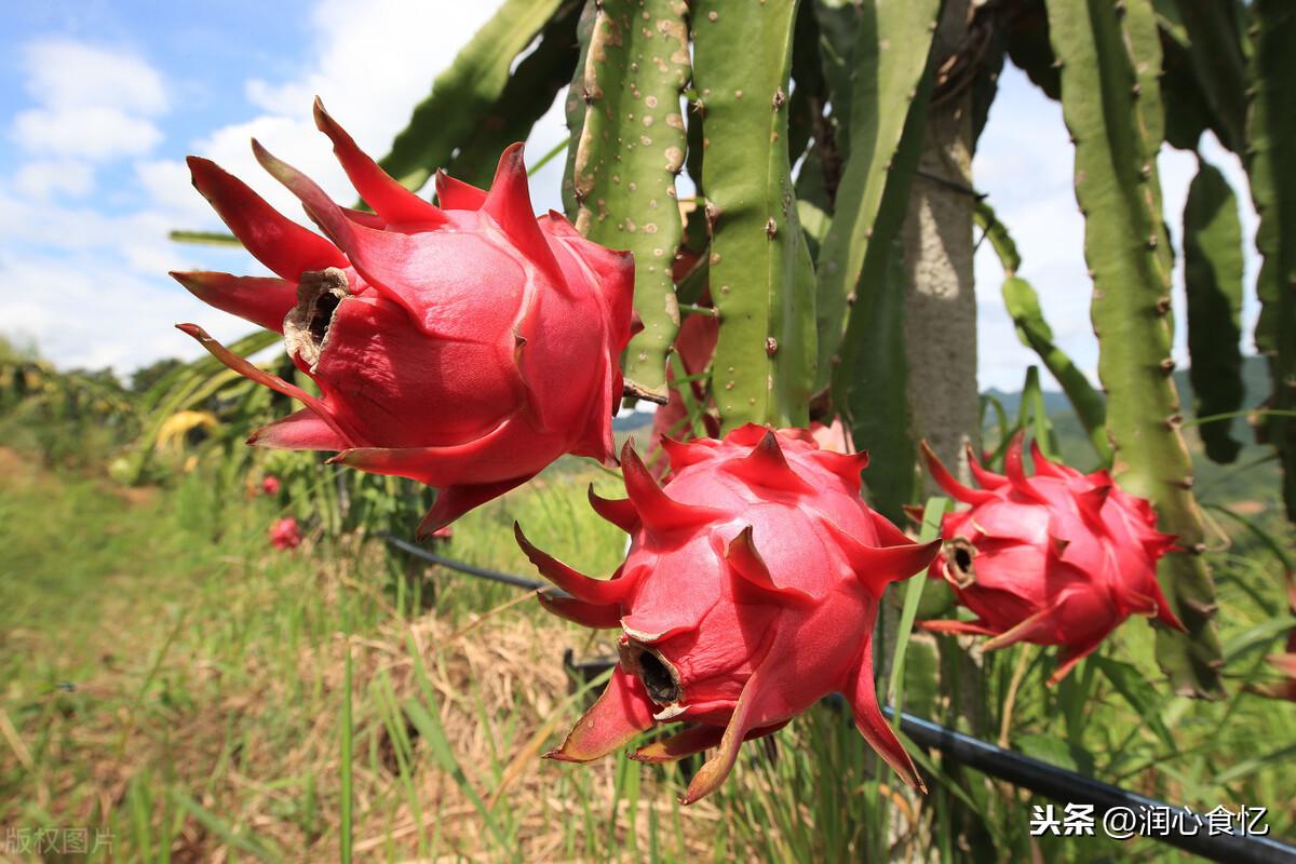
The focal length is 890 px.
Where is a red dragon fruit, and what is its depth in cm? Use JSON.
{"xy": [429, 323], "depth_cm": 26.4}
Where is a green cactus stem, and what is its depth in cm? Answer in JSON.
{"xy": [1214, 307], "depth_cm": 77.3}
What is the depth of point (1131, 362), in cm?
54.2
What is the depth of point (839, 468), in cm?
33.1
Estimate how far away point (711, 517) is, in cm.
29.8
